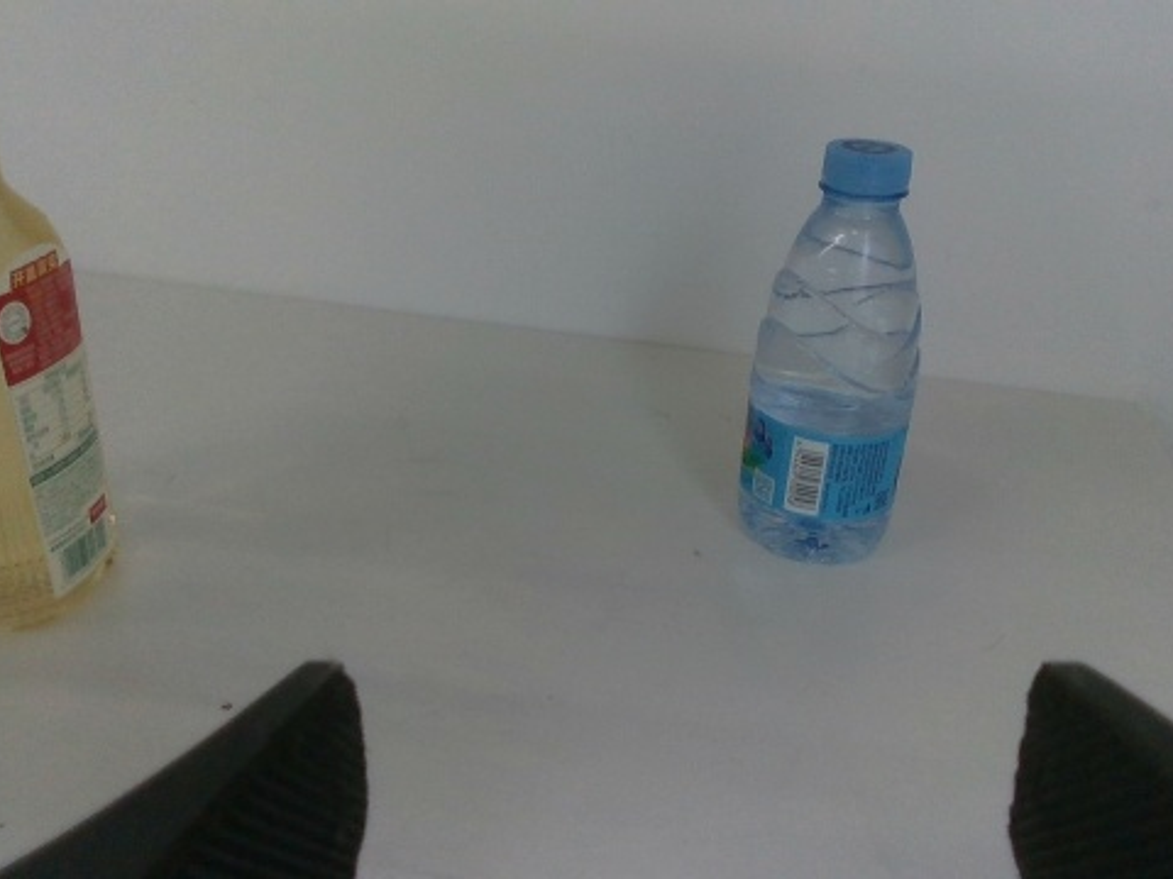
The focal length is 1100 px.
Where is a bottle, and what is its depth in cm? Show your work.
Location: (832, 382)
Opposite edges: (803, 560), (873, 141)
Size in pixels = √((873 - 803)² + (560 - 141)²) = 425 px
Actual size ≈ 17.1 cm
Depth = focal length · actual size / size in pixels = 1100 · 17.1 / 425 = 44.3 cm
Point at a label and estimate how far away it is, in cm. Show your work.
Location: (817, 474)
Opposite edges: (743, 457), (896, 479)
Size in pixels = √((896 - 743)² + (479 - 457)²) = 155 px
Actual size ≈ 6.2 cm
Depth = focal length · actual size / size in pixels = 1100 · 6.2 / 155 = 44.0 cm
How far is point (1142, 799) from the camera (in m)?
0.092
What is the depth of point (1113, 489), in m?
0.554
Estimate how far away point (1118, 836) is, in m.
0.096
